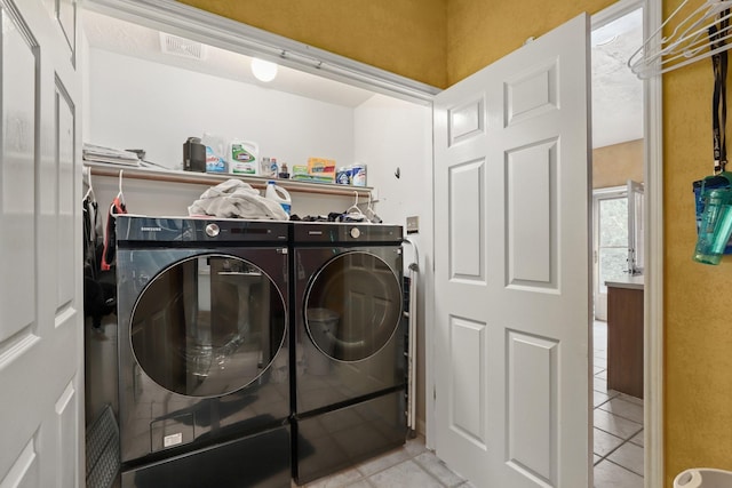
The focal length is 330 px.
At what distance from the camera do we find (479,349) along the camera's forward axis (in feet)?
5.25

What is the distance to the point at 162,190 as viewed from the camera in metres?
2.11

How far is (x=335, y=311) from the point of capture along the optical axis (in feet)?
5.81

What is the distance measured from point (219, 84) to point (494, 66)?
1.87 meters

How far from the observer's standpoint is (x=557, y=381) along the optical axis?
1.30 meters

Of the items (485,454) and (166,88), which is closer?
(485,454)

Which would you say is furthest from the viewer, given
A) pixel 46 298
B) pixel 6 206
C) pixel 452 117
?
pixel 452 117

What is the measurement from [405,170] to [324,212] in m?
0.78

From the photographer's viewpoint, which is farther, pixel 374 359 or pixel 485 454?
pixel 374 359

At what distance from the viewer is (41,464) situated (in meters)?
0.71

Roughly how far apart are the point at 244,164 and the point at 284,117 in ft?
2.08

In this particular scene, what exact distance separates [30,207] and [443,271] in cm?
159

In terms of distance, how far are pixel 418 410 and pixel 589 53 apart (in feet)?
6.81

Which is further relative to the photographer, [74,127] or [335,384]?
[335,384]

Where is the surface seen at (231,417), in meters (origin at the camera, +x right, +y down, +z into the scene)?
(-0.61, 0.79, 1.50)

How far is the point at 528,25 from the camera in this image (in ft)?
4.83

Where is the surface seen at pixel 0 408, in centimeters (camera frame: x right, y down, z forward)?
(-57, 26, 52)

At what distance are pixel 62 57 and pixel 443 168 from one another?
5.03 ft

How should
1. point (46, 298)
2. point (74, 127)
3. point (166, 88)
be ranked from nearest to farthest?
1. point (46, 298)
2. point (74, 127)
3. point (166, 88)

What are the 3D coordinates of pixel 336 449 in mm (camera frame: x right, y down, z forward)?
(-155, 1096, 1765)

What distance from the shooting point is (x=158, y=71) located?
7.07 ft

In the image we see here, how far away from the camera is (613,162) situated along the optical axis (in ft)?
16.8

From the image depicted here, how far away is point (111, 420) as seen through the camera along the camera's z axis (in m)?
1.71
